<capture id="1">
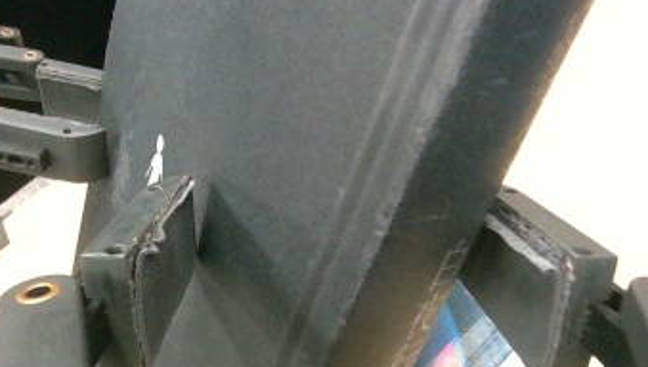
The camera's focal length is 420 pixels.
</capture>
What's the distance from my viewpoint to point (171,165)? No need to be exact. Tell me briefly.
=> Point (171,165) appears at a camera distance of 12 cm.
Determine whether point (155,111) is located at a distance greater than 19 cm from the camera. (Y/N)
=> N.
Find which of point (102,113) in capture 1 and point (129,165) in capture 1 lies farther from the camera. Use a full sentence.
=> Between point (129,165) in capture 1 and point (102,113) in capture 1, the one that lies farther from the camera is point (102,113) in capture 1.
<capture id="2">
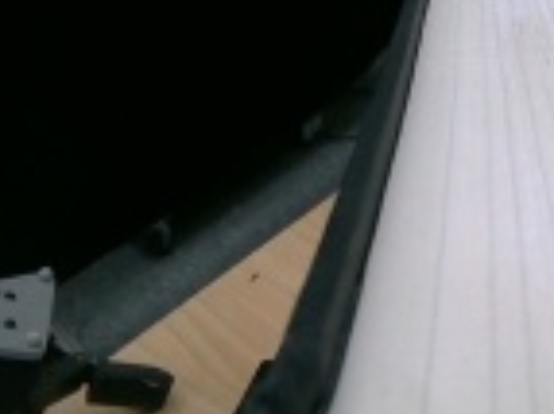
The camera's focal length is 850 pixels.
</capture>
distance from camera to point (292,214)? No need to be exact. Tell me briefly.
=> The camera's distance to point (292,214) comes out to 171 cm.
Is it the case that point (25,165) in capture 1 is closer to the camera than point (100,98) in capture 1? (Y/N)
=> Y.
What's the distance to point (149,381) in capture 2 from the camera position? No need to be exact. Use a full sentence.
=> By my estimate, point (149,381) in capture 2 is 47 cm from the camera.
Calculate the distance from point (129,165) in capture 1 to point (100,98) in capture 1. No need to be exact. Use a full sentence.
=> Going straight from point (129,165) in capture 1 to point (100,98) in capture 1 covers 4 cm.
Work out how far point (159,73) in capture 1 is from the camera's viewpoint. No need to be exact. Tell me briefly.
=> Point (159,73) in capture 1 is at a depth of 12 cm.
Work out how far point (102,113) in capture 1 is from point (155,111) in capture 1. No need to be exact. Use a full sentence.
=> From point (102,113) in capture 1 to point (155,111) in capture 1 it is 5 cm.
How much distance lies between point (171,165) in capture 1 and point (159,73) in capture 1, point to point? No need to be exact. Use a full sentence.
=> Point (171,165) in capture 1 and point (159,73) in capture 1 are 3 cm apart.
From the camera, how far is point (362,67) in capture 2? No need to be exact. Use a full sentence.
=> The camera sees point (362,67) in capture 2 at a depth of 178 cm.
